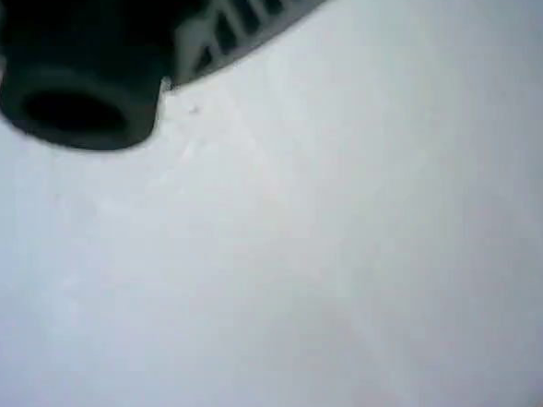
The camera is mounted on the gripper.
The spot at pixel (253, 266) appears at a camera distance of 0.278 meters.
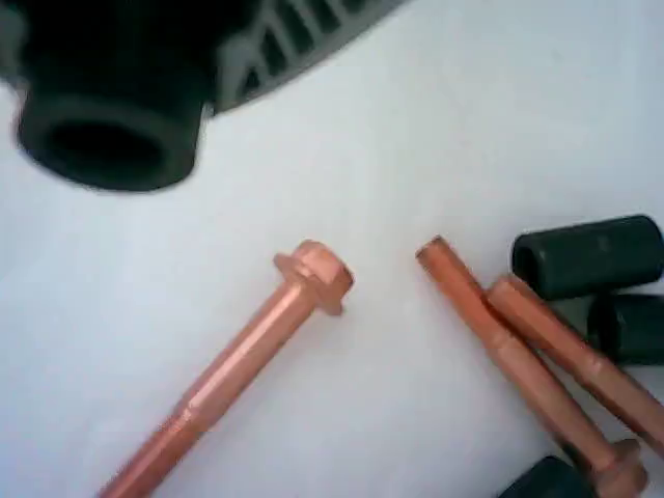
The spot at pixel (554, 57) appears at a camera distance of 0.223 meters.
